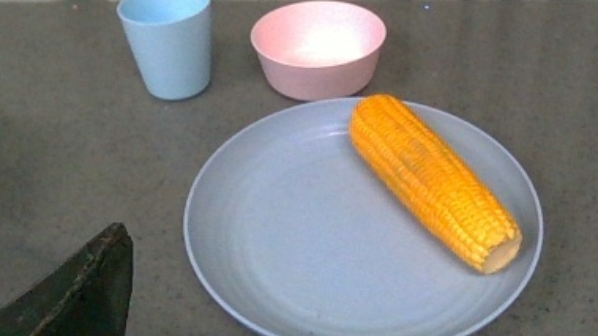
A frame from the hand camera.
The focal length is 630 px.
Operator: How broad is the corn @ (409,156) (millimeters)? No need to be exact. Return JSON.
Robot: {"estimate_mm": 47}
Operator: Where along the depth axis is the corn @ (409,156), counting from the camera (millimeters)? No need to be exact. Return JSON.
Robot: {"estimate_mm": 411}
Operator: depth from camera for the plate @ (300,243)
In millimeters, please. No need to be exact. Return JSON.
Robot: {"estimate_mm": 409}
